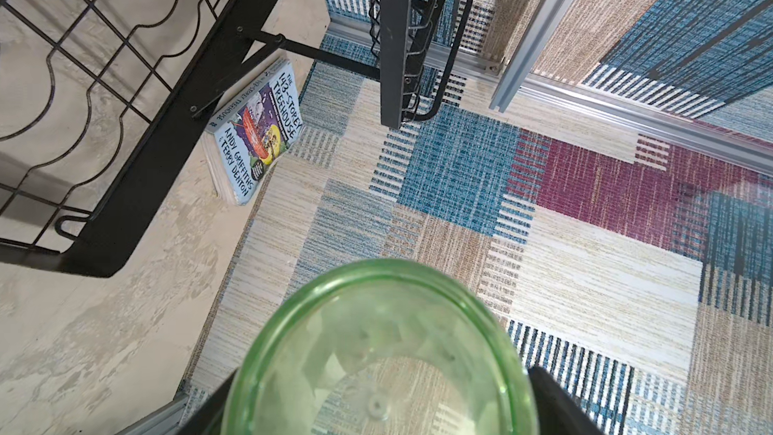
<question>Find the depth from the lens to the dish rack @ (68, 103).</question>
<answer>Roughly 26.8 cm</answer>
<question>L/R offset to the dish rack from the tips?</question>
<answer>25.0 cm to the left</answer>
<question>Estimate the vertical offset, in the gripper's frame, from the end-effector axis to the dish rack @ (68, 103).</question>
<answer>2.1 cm up</answer>
